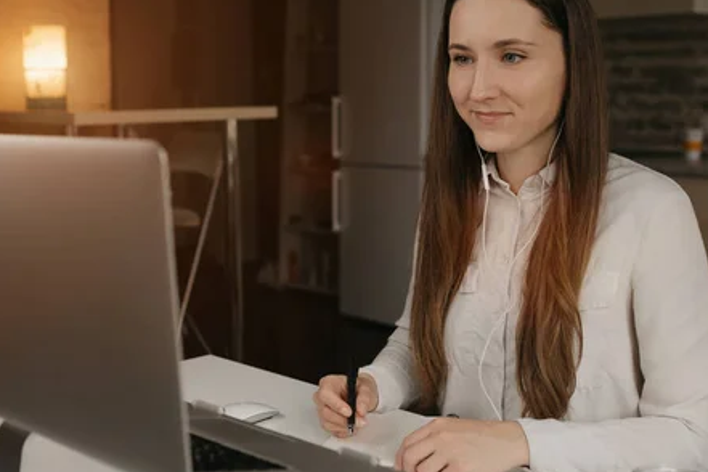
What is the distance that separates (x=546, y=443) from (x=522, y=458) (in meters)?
0.03

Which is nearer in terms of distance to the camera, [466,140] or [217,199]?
[466,140]

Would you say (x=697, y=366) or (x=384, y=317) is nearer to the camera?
(x=697, y=366)

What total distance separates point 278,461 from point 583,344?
0.70 metres

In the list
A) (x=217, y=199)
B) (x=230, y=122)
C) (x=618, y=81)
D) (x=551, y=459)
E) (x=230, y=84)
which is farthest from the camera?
(x=230, y=84)

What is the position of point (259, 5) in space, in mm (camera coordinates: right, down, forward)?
(-647, -1572, 6538)

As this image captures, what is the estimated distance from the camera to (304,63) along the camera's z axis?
5885 millimetres

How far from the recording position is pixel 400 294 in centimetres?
493

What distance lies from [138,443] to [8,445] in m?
0.33

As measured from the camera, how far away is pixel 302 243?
602cm

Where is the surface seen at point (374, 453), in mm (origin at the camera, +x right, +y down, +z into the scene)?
(26, 276, 1223)

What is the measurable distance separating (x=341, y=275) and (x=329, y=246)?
0.69 metres

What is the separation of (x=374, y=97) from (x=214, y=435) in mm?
4087

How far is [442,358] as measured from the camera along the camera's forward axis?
5.13 feet

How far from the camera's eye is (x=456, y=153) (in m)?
1.58

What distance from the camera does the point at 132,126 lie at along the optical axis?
4517 mm

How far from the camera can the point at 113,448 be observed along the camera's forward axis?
0.76 m

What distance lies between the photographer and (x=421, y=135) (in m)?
4.71

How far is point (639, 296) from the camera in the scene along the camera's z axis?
4.46 feet

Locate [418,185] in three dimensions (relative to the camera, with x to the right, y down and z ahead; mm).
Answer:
(317, -250, 4741)

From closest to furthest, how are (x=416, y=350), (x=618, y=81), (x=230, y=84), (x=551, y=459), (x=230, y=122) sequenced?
(x=551, y=459)
(x=416, y=350)
(x=230, y=122)
(x=618, y=81)
(x=230, y=84)

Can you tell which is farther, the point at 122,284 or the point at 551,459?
the point at 551,459

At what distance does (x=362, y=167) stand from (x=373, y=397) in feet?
12.1
